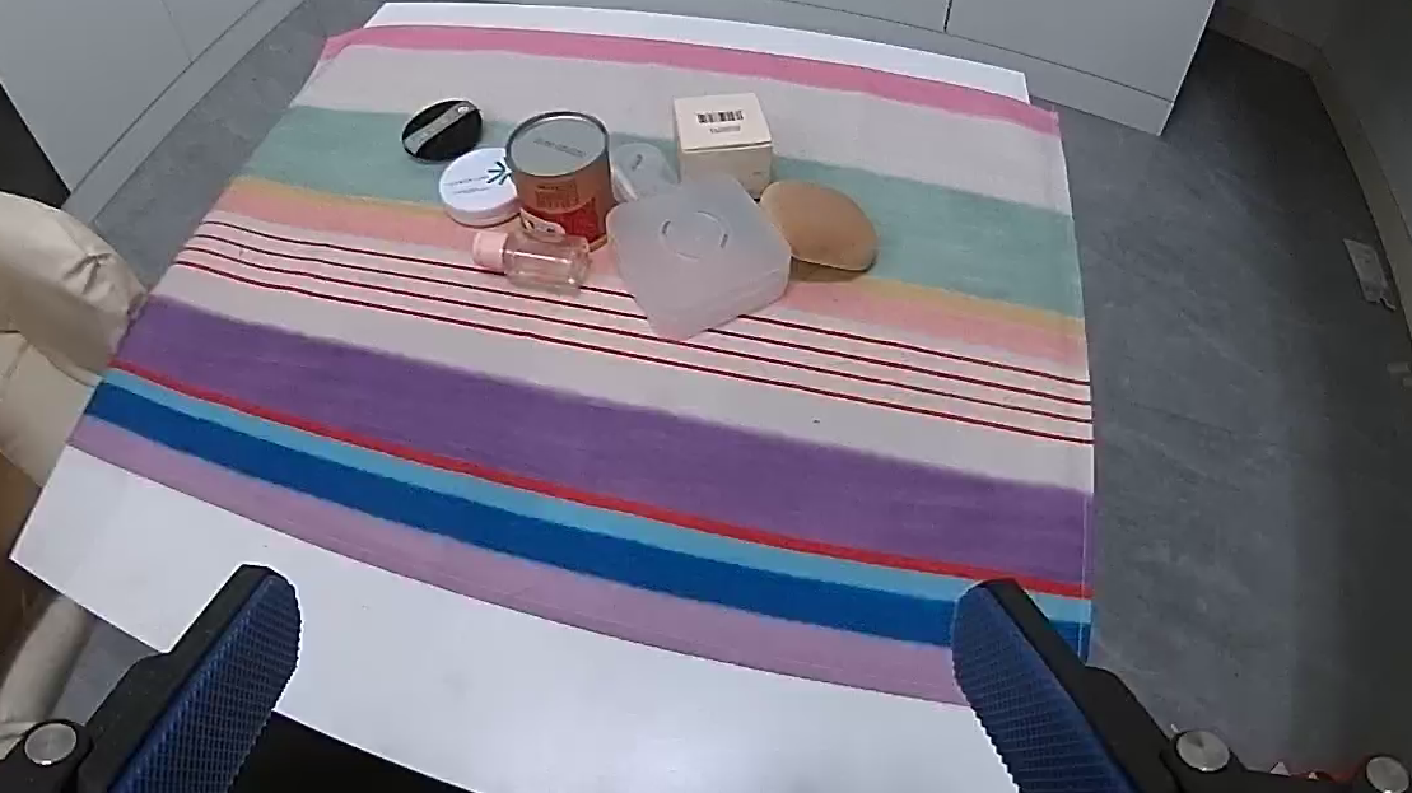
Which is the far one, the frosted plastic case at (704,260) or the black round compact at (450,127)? The black round compact.
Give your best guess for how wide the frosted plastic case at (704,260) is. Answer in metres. I'd put it at 0.084 metres.
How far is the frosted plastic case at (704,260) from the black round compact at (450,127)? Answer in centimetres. Around 21.0 centimetres, point to point.
